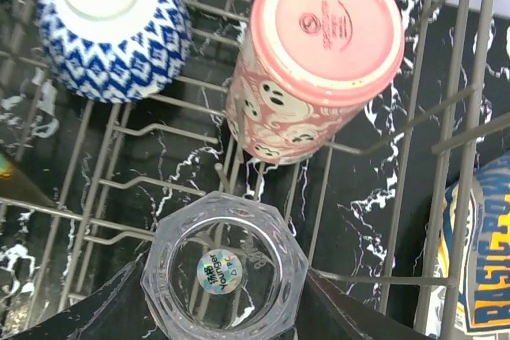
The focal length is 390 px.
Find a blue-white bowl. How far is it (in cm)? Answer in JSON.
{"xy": [114, 32], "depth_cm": 25.8}
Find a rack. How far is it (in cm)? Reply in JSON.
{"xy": [90, 222], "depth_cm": 31.5}
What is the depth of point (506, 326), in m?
0.312
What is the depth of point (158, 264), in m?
0.137
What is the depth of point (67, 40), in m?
0.262
